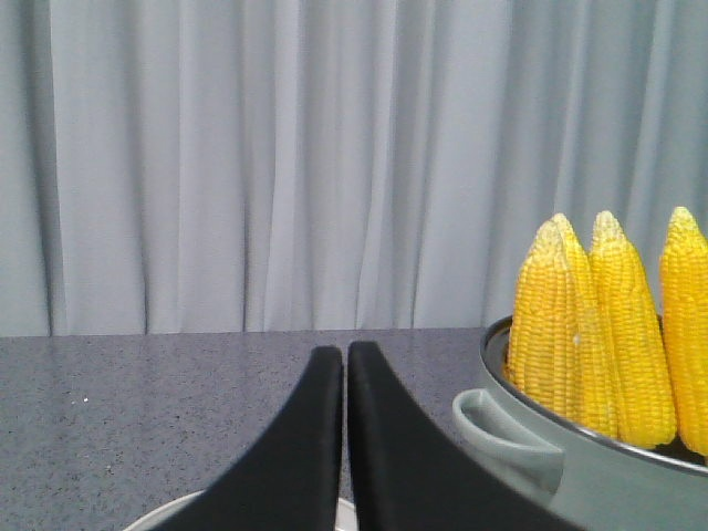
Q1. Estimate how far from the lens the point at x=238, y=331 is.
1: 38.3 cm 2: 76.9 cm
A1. 2

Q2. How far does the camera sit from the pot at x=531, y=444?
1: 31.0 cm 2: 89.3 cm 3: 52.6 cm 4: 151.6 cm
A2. 1

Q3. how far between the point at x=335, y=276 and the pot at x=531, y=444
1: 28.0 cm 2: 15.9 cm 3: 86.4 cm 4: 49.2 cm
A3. 4

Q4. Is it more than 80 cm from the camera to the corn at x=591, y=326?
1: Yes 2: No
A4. 2

